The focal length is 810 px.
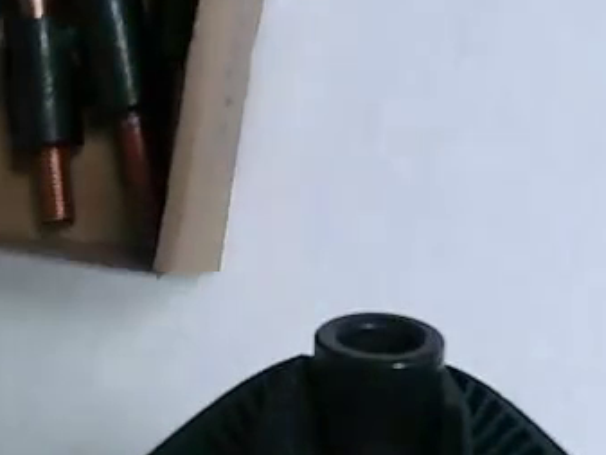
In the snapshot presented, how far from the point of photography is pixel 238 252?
23.9 centimetres

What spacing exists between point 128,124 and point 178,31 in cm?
2.9

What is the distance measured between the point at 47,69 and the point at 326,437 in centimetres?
14.5

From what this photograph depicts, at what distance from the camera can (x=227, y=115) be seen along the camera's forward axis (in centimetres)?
21.7

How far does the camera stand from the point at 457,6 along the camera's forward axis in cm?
23.0

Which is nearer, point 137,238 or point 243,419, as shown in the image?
point 243,419

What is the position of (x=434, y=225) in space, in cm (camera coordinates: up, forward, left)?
(0.1, 23.2, -3.8)

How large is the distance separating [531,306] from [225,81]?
0.346 feet

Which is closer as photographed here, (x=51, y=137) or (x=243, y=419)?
(x=243, y=419)

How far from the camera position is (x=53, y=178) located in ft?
0.770

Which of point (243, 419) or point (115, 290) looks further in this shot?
point (115, 290)

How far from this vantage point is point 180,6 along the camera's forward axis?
22.2cm

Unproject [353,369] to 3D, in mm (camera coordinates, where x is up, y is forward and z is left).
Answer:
(-21, 120, -7)

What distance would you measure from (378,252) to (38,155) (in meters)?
0.097

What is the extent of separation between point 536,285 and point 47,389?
0.478 feet

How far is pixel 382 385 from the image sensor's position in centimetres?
11.9

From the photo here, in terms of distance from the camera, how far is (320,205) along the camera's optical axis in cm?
23.6

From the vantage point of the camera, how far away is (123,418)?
243mm

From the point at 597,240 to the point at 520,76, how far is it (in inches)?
2.05

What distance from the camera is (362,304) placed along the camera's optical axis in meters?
0.234

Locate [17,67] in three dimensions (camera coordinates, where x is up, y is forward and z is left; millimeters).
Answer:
(42, 230, 75)
